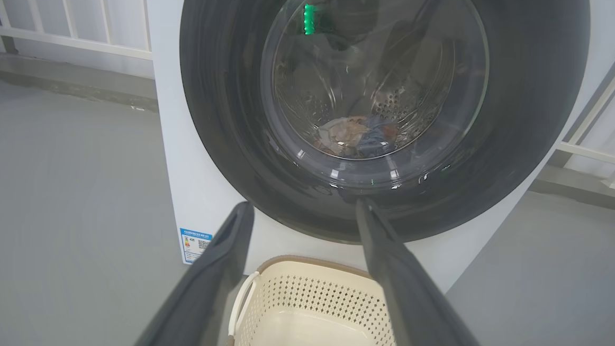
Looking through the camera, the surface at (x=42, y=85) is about 1.067 m away.
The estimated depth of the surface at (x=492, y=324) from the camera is 0.573 m.
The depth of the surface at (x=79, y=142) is 0.881 m.
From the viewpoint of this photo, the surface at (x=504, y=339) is 0.544 m away.
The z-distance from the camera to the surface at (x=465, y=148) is 0.337 m.
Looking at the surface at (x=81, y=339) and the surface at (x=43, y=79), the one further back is the surface at (x=43, y=79).
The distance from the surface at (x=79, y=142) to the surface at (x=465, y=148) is 1.149 m.
